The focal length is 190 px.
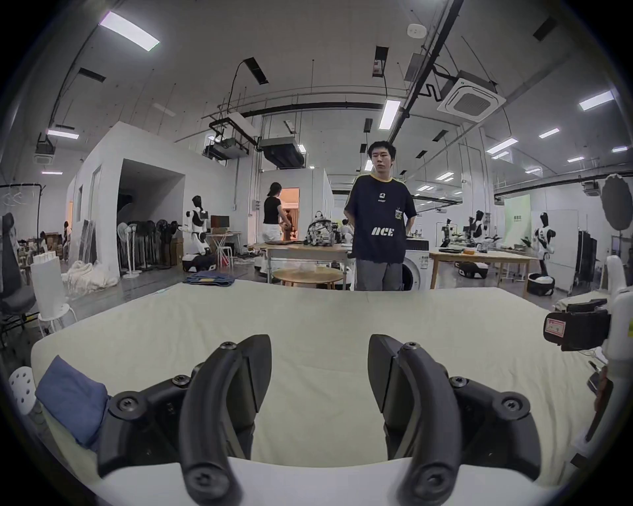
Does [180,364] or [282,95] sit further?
[282,95]

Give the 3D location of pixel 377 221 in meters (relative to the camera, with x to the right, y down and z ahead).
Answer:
(0.417, -0.222, 1.241)

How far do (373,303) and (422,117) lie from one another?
22.577 feet

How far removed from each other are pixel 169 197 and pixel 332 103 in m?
4.73

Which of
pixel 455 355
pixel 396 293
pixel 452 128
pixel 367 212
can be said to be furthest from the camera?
pixel 452 128

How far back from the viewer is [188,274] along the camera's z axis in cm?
306.6

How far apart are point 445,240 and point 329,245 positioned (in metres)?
5.84

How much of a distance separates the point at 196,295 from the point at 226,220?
17.282 ft

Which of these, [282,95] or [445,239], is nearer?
[282,95]

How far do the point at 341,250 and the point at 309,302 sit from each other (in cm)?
80.0

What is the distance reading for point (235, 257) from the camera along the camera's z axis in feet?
16.92

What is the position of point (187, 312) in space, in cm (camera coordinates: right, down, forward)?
(-46.9, 21.1, 55.3)

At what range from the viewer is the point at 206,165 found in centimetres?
454.5

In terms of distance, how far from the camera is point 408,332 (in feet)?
1.73

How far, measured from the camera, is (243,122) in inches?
133.56

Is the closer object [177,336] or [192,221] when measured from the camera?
[177,336]

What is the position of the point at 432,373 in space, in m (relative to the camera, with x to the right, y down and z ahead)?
(0.053, 0.055, 0.064)

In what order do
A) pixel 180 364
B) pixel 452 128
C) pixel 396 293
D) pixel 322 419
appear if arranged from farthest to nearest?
pixel 452 128 → pixel 396 293 → pixel 180 364 → pixel 322 419

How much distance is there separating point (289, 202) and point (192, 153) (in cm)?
364.7

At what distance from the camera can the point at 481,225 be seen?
307.9cm

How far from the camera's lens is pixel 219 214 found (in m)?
5.31

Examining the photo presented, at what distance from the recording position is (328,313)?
2.262 ft

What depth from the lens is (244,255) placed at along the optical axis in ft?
17.61
